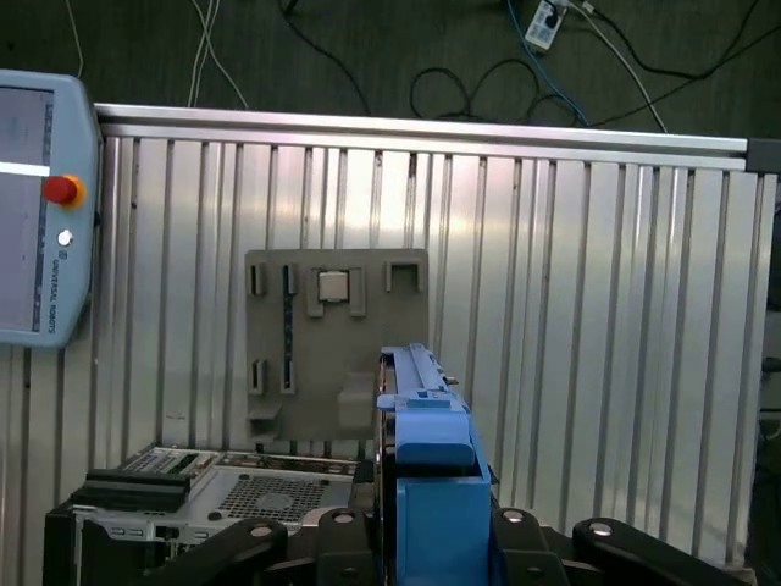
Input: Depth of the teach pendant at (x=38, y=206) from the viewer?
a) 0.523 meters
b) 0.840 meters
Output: a
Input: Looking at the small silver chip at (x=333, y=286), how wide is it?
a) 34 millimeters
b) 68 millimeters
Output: a
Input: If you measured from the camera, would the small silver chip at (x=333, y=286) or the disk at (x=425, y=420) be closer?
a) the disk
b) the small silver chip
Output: a
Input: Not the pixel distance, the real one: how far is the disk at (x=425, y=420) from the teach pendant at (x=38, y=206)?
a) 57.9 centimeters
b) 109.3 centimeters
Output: a
